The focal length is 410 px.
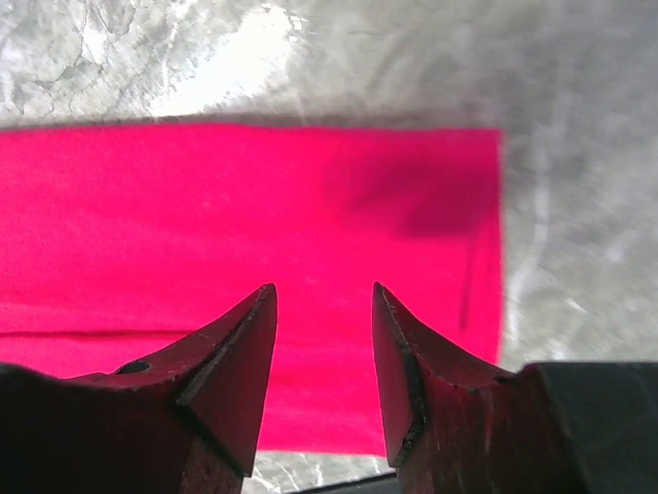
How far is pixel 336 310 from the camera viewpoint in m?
0.200

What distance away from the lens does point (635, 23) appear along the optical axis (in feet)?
0.404

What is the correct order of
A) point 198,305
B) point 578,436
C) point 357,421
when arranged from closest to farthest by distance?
point 578,436 < point 198,305 < point 357,421

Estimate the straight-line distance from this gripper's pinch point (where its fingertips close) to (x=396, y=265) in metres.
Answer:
0.047

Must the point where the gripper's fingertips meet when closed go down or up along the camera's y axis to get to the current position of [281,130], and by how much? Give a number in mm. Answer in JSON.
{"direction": "up", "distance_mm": 64}

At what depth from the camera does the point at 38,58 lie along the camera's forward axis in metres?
0.159

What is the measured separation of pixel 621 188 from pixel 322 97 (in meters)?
0.117

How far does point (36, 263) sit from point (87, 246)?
0.126ft

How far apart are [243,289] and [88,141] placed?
0.309ft

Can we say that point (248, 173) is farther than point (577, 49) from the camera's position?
Yes

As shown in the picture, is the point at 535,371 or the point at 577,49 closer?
the point at 535,371

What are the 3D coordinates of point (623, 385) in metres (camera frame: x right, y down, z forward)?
(0.023, 0.011, 0.032)

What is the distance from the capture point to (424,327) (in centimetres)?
10.2

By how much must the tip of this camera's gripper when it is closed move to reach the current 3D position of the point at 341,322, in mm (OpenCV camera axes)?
(8, 20, 54)

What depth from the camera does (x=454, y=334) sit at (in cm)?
19.9

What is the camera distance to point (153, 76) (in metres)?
0.156

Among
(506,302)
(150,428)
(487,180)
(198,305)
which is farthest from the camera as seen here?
(198,305)

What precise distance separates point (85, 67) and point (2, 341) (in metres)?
0.200

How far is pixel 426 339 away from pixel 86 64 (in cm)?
16.4

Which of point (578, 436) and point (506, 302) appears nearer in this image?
point (578, 436)

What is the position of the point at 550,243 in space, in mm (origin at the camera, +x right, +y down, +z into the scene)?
(89, -1, 167)

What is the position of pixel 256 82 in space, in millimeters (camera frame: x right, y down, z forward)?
(-30, -61, 151)

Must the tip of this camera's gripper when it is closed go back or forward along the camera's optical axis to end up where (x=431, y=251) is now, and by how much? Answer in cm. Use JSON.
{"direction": "forward", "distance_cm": 2.7}

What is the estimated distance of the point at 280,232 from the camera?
0.182 meters

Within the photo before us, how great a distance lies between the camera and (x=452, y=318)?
0.636ft

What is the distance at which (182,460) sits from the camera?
0.214 ft

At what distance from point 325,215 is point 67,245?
137 millimetres
